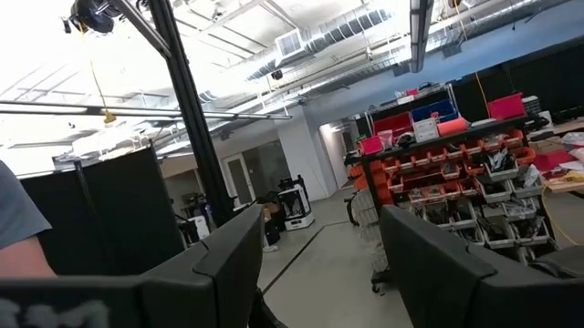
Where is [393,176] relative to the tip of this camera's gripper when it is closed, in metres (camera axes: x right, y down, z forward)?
(0.688, 0.054, 1.930)

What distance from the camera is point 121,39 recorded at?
9.612 ft

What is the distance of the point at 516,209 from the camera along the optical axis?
5.579ft

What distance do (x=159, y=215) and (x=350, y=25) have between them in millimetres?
2993

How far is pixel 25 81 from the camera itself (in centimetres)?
309.8

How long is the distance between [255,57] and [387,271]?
3.186 meters

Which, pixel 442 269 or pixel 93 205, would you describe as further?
pixel 93 205

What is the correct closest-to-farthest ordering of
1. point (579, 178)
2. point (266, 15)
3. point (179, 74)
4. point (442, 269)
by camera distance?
point (442, 269), point (179, 74), point (579, 178), point (266, 15)

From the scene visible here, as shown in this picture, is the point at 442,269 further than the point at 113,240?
No

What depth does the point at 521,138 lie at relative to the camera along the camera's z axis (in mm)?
1674

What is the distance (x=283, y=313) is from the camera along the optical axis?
2.625 m

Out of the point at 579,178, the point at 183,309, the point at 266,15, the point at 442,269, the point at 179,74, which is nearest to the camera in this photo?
the point at 183,309

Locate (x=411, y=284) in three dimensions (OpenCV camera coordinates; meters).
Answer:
(0.033, 0.034, 0.082)

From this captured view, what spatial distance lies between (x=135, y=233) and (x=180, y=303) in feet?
6.939

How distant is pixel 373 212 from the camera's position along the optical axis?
8.218 ft

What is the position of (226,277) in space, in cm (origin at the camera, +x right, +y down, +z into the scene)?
(-1.5, 2.4, 6.4)

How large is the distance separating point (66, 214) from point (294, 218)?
379.7 centimetres

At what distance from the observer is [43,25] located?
2.463m

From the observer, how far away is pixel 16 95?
3.255 metres

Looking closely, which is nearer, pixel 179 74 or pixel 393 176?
pixel 179 74

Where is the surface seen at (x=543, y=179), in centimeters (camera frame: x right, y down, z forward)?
(143.0, 7.5, 165.8)

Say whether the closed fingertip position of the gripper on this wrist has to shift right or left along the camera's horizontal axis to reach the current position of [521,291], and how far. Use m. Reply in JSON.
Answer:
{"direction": "right", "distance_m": 0.027}

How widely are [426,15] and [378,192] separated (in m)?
1.692

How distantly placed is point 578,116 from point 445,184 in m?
2.698

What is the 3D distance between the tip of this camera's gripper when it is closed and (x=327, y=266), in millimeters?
3433

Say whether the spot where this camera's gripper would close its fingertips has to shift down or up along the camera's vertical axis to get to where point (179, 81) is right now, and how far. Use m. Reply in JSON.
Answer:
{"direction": "up", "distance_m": 0.189}

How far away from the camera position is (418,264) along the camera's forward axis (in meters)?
0.078
